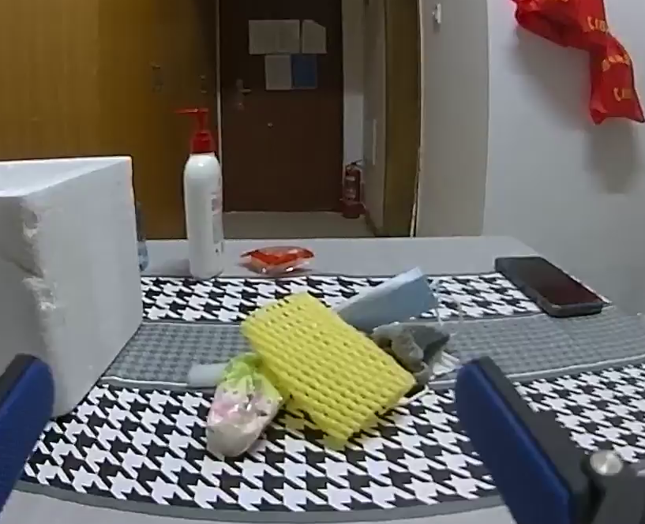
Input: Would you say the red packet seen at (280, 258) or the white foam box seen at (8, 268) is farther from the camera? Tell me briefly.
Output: Looks like the red packet.
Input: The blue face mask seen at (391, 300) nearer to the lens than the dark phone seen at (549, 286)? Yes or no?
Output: yes
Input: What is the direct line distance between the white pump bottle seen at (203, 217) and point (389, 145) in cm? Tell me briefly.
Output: About 258.2 cm.
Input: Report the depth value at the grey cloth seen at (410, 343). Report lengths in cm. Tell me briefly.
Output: It's about 34.3 cm away.
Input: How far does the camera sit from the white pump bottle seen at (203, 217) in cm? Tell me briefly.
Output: Maybe 54.2 cm.
